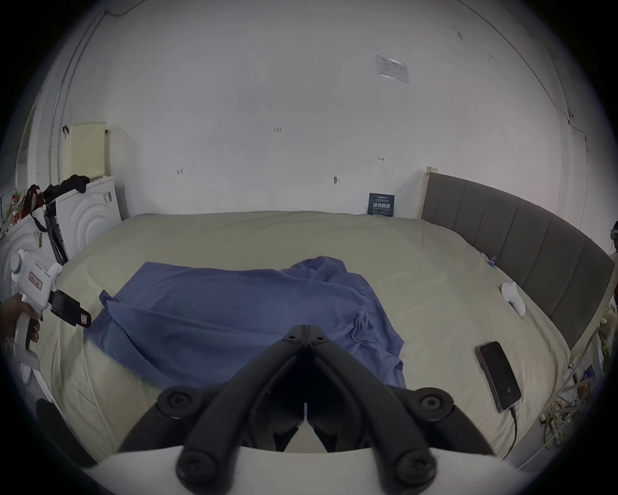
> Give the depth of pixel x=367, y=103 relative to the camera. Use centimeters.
~80.5 cm.
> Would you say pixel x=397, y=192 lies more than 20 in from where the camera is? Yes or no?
Yes.
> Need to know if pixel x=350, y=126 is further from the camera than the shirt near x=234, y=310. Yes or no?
Yes.
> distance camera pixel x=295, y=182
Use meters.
~1.009 m.
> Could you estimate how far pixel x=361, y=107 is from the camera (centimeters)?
~81.8 cm.
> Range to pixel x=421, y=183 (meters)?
~1.020 m.
